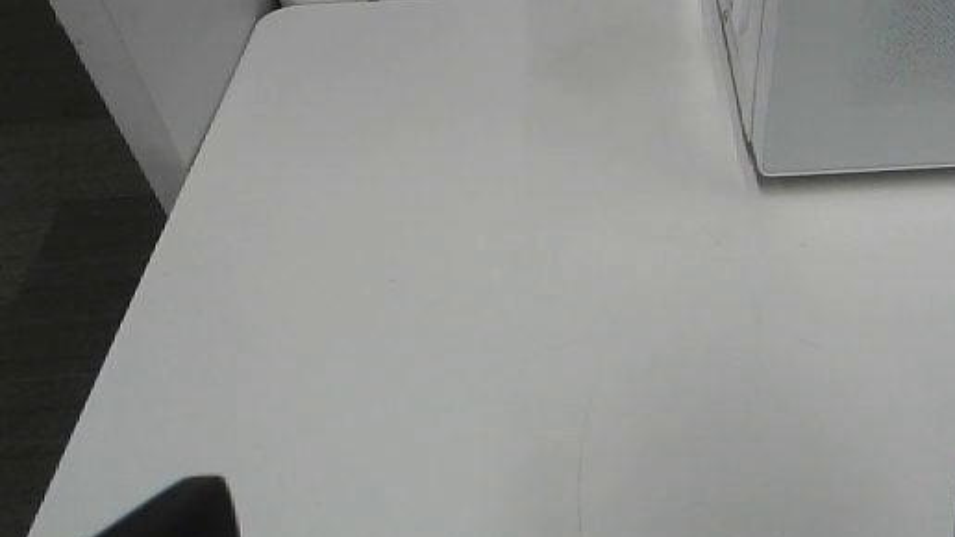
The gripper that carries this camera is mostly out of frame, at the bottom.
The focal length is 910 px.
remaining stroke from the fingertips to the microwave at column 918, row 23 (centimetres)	38.3
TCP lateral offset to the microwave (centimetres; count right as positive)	17.4
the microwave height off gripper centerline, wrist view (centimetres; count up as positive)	3.0
